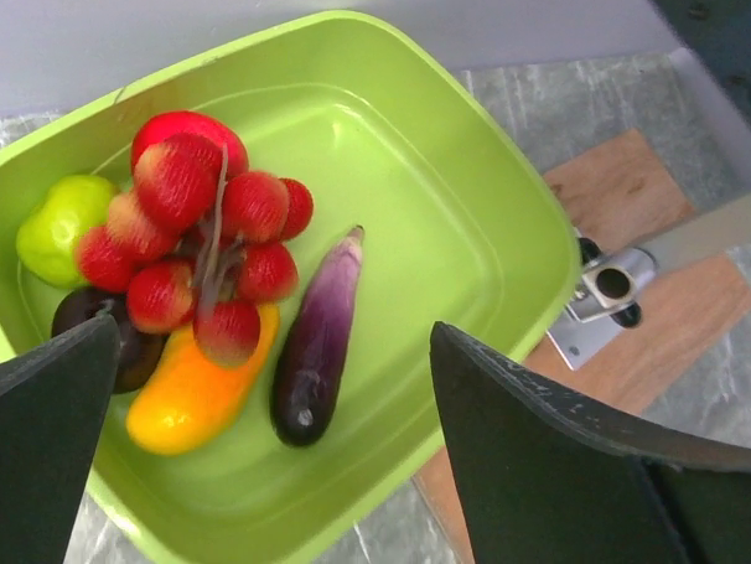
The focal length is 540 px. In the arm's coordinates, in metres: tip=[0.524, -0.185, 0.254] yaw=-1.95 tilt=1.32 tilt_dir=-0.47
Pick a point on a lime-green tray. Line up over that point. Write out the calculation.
Lime-green tray: at (357, 120)
Going straight down, the gripper lands at: (192, 417)
Offset right in the picture ≈ 0.126 m
Offset up in the picture ≈ 0.263 m
Picture right, in the arm's axes = (cos(yaw), sin(yaw)) = (cos(-1.95), sin(-1.95)) = (-0.370, -0.929)
Picture up, in the arm's axes = (-sin(yaw), cos(yaw)) = (0.929, -0.370)
Move = offset right × picture right + offset up × picture up = 0.126 × (-0.370, -0.929) + 0.263 × (0.929, -0.370) = (0.198, -0.214) m
Goal = tip + move = (0.524, -0.185) + (0.198, -0.214) = (0.722, -0.399) m
Length of the move = √(0.198² + (-0.214)²) = 0.292 m
Lined up to begin with (within 0.02 m)? 0.292 ≥ 0.02, so no
